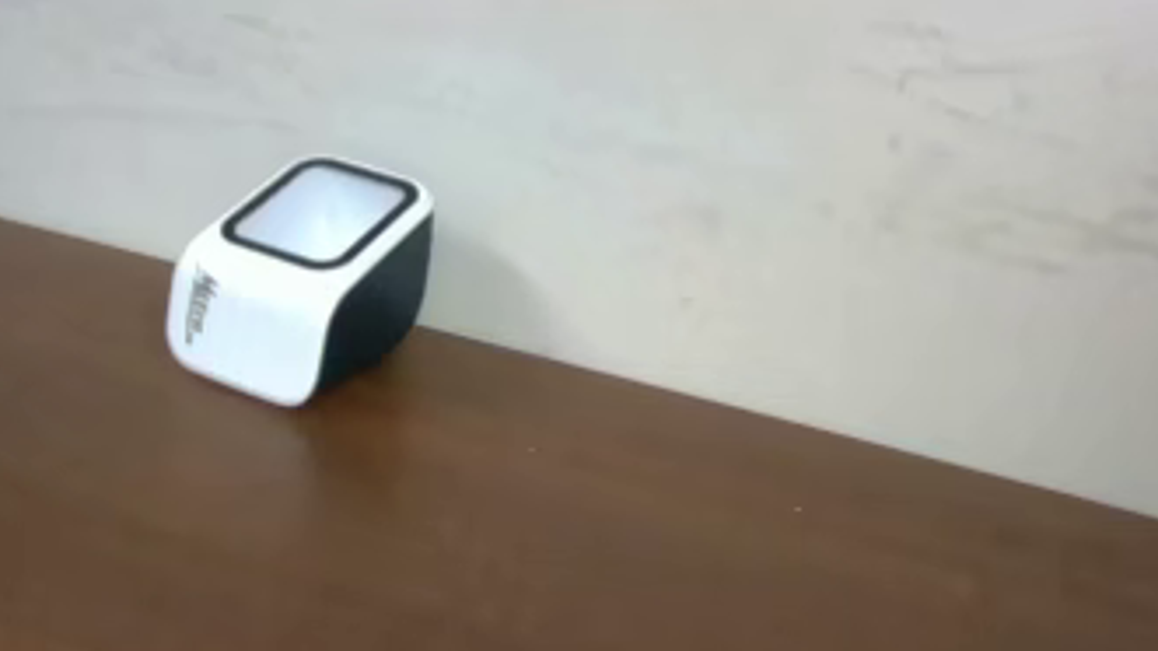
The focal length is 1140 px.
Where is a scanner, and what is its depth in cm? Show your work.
Location: (306, 278)
Endpoints: (187, 249), (416, 311)
Apparent size = sqrt((416 - 187)^2 + (311 - 249)^2) = 237 px
Actual size ≈ 12.1 cm
Depth = focal length * actual size / apparent size = 1140 * 12.1 / 237 = 58.2 cm
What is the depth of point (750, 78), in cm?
56.3
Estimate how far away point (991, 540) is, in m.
0.55
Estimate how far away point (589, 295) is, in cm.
63.5
